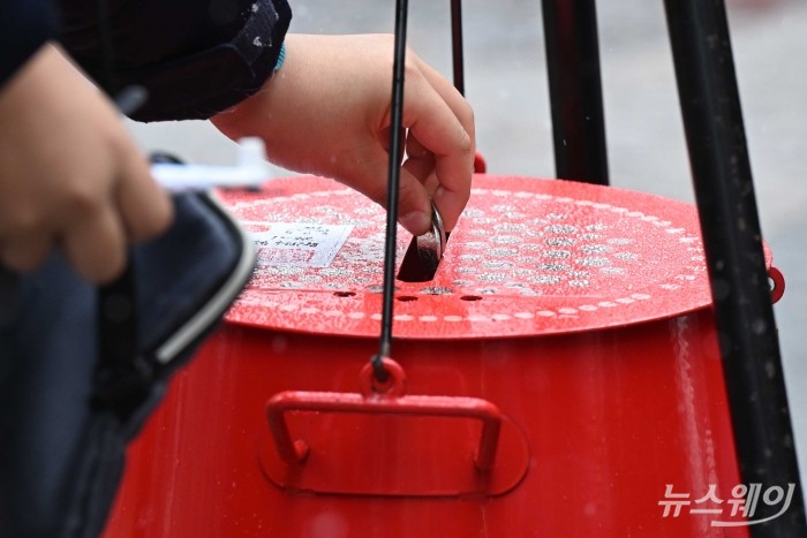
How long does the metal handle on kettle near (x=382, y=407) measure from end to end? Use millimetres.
113
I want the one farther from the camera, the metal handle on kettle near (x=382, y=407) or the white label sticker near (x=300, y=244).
white label sticker
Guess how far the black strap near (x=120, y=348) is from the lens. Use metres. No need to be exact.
0.74
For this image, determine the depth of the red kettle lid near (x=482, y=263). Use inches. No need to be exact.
44
